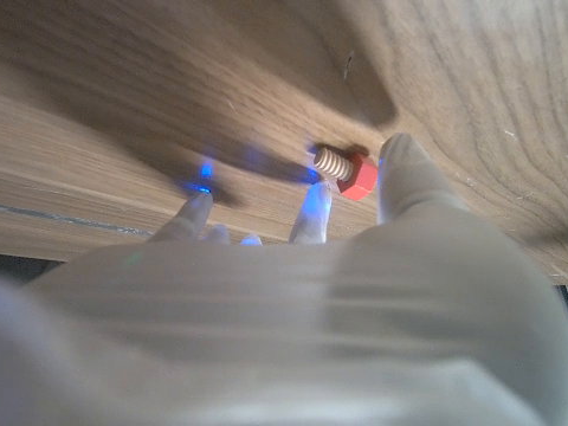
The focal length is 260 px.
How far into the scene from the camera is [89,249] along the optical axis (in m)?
0.352

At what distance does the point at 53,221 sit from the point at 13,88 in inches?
7.72

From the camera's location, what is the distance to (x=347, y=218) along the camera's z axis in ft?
0.874

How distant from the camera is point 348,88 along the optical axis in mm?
120

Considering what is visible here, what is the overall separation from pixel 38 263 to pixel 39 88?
1.461 feet

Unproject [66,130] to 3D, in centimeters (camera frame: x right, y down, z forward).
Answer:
(-11.7, -4.1, 13.4)

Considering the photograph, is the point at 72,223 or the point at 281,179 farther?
the point at 72,223

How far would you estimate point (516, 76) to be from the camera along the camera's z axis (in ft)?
0.391

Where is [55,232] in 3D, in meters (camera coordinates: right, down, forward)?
(-0.266, 0.021, 0.284)

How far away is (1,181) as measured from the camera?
17.8 centimetres

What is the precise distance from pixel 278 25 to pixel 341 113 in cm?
5.2

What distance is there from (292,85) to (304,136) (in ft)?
0.113

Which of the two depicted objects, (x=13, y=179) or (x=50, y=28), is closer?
(x=50, y=28)

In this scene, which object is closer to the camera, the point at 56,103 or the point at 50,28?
the point at 50,28

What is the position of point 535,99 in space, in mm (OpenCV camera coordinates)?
(115, -48, 132)

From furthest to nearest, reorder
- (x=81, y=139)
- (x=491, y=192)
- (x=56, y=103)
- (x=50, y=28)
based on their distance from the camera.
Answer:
(x=491, y=192)
(x=81, y=139)
(x=56, y=103)
(x=50, y=28)

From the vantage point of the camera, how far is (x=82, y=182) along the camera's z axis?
0.184m

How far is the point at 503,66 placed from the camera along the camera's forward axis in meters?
0.115

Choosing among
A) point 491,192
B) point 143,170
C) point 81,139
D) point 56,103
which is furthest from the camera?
point 491,192

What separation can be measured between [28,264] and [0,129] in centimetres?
39.7

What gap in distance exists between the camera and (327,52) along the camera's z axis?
0.341 ft

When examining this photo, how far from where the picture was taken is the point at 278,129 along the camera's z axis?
14.1cm

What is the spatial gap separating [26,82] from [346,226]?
259 mm
